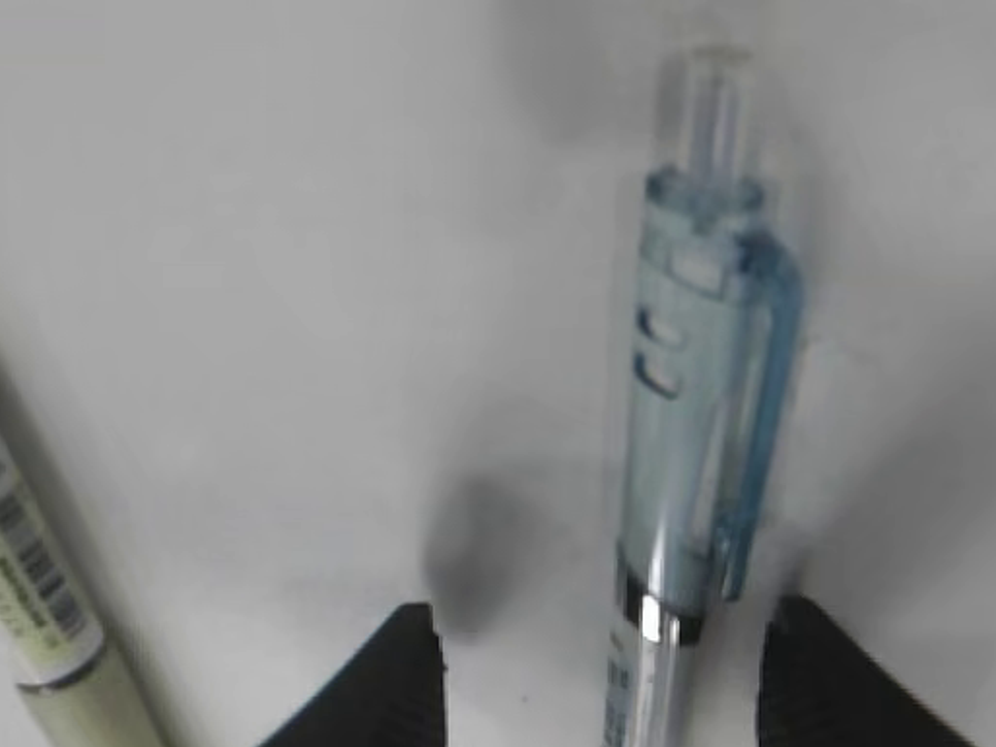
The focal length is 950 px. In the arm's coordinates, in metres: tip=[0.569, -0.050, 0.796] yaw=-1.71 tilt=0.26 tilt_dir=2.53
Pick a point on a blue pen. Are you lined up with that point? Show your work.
Blue pen: pixel (678, 621)
Where the gripper would land: (596, 628)
Offset right in the image ≈ 0.010 m
Offset up in the image ≈ 0.008 m
Image right, in the arm's axes = (cos(yaw), sin(yaw)) = (cos(-1.71), sin(-1.71)) = (-0.139, -0.990)
Image up, in the arm's axes = (-sin(yaw), cos(yaw)) = (0.990, -0.139)
Move = offset right · image right + offset up · image up = 0.010 · (-0.139, -0.990) + 0.008 · (0.990, -0.139) = (0.007, -0.011) m
Target = tip + move = (0.569, -0.050) + (0.007, -0.011) = (0.576, -0.061) m
Distance to move = √(0.007² + (-0.011)²) = 0.013 m
Lined up (within 0.02 m)? 0.013 < 0.02, so yes
